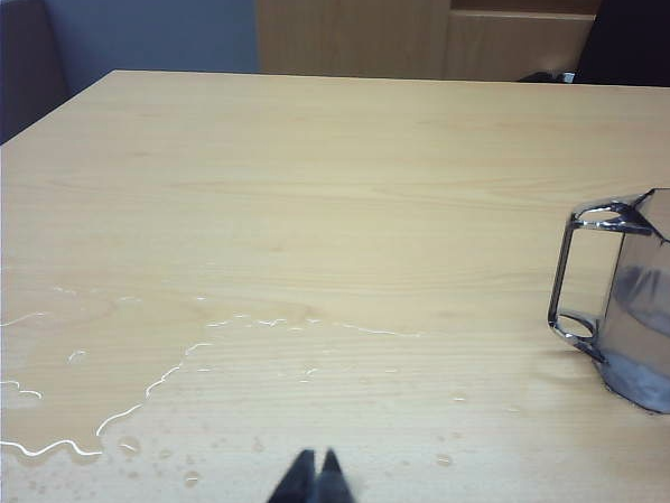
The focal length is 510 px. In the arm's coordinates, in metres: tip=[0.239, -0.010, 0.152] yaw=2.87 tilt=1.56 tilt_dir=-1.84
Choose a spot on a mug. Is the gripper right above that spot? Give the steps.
Mug: at (661, 311)
Going straight down, the gripper lands: below the image
Error right in the image ~ 0.150 m
Error up in the image ~ 0.141 m
Image right, in the arm's axes = (cos(yaw), sin(yaw)) = (cos(2.87), sin(2.87)) = (-0.963, 0.268)
Image up, in the arm's axes = (-sin(yaw), cos(yaw)) = (-0.268, -0.963)
Move = error right * image right + error up * image up = 0.150 * (-0.963, 0.268) + 0.141 * (-0.268, -0.963) = (-0.182, -0.096) m
Goal = tip + move = (0.239, -0.010) + (-0.182, -0.096) = (0.057, -0.106) m
Length of the move = sqrt((-0.182)**2 + (-0.096)**2) = 0.206 m
Lined up (within 0.02 m)? 0.206 >= 0.02, so no
